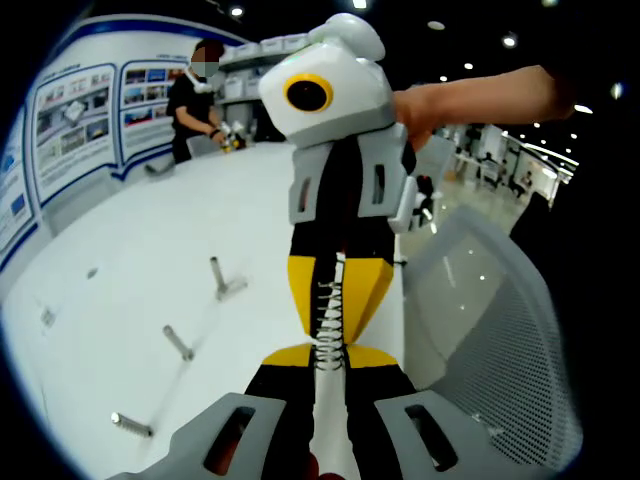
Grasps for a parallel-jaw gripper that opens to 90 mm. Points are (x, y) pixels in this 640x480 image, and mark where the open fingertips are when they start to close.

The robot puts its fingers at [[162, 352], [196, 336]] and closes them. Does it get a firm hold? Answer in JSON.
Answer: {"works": true}

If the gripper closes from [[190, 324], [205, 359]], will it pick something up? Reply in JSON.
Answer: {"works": false, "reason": "misses"}

